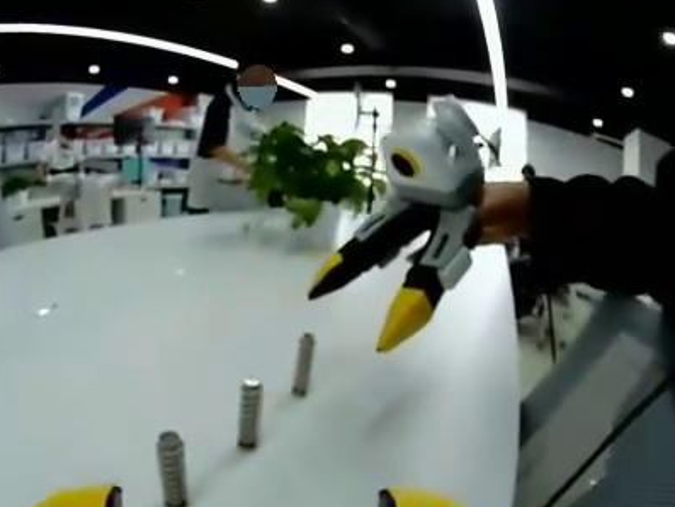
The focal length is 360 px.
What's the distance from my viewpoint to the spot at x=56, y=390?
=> 23.1 cm
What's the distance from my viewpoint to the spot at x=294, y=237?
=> 94.3 cm
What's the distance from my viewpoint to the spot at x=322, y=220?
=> 91.6 cm
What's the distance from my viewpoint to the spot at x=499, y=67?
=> 379.6 cm
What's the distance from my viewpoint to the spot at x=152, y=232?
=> 98.5 cm
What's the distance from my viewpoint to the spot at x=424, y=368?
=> 39.5 cm
